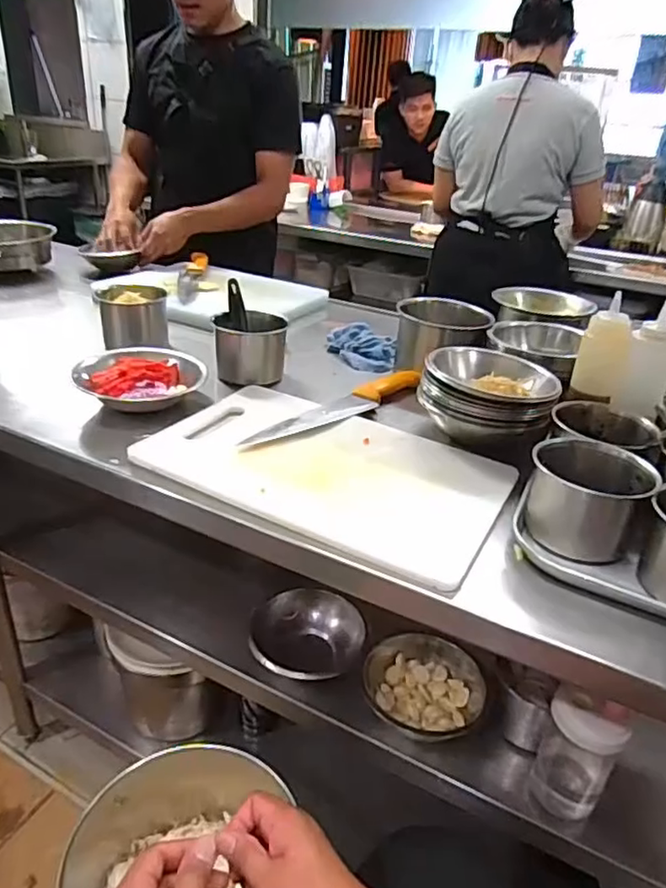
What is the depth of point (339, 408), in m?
0.820
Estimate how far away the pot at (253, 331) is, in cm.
94.2
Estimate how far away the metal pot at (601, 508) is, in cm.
61.5
